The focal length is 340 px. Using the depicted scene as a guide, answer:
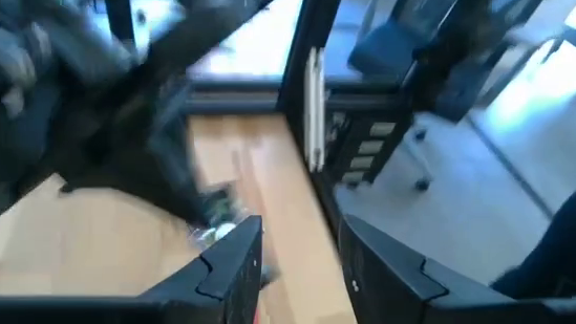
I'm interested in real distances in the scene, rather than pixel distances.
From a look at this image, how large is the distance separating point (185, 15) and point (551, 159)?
2.536m

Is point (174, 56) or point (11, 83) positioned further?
point (174, 56)

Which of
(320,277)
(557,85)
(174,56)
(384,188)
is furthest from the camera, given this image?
(557,85)

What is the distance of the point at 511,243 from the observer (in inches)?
61.01

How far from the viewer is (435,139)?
6.456 ft

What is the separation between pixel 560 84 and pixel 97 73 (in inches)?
140.87

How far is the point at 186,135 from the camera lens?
194mm

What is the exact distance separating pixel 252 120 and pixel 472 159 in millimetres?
1777

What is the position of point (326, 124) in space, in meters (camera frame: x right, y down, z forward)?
(0.062, -0.061, 0.555)

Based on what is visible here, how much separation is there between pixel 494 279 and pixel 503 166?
2.586ft

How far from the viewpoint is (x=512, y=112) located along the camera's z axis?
7.791 feet

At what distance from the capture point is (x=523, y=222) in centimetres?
166.3

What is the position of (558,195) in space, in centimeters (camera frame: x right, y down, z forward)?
(144.8, 18.1, 186.5)

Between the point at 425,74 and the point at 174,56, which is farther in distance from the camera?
the point at 425,74

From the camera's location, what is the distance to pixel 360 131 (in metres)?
0.580

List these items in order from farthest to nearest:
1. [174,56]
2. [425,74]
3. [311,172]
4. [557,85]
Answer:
[557,85] > [425,74] > [311,172] > [174,56]

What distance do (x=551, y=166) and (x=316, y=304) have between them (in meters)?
2.269

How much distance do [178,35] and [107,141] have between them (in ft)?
0.211

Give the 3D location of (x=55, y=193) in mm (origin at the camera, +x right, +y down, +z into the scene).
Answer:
(-252, 34, 353)

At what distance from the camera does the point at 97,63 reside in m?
0.140

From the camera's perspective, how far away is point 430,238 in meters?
1.471

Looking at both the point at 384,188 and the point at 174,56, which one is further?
the point at 384,188

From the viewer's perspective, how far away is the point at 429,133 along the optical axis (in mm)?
1994
